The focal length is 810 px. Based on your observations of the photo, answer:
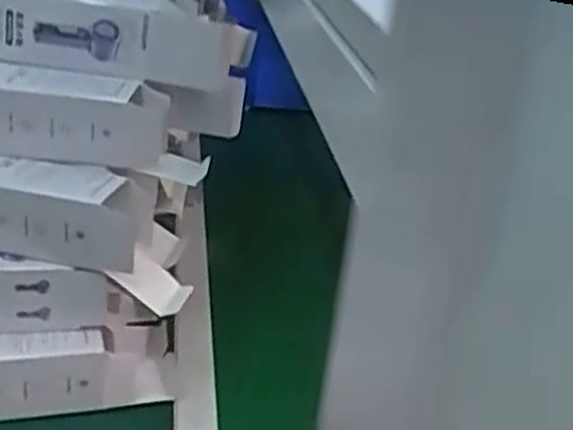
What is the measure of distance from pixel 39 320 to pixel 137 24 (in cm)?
30.4

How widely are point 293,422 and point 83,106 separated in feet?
1.11

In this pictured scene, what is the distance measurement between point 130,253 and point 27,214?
98mm

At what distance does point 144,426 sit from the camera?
2.570 feet

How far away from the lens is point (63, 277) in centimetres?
73.5

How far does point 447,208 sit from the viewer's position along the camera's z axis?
0.42 meters

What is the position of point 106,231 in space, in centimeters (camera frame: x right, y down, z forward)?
(-15.8, 1.5, 70.8)

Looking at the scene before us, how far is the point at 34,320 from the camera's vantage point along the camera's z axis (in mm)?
753

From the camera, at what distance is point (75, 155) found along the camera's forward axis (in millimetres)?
764

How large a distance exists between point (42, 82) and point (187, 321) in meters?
0.32

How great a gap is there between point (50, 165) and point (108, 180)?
0.190 ft

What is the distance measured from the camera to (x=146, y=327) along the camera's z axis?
35.85 inches

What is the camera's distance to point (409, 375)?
0.66 m

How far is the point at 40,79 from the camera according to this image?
762mm

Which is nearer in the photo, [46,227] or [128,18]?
[46,227]

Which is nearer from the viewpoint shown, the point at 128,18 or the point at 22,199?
the point at 22,199

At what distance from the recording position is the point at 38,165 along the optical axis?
0.78 meters

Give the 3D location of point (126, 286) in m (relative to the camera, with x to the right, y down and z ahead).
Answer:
(-0.147, 0.066, 0.743)

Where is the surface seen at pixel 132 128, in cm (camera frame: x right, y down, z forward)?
(-14.4, -8.1, 75.5)
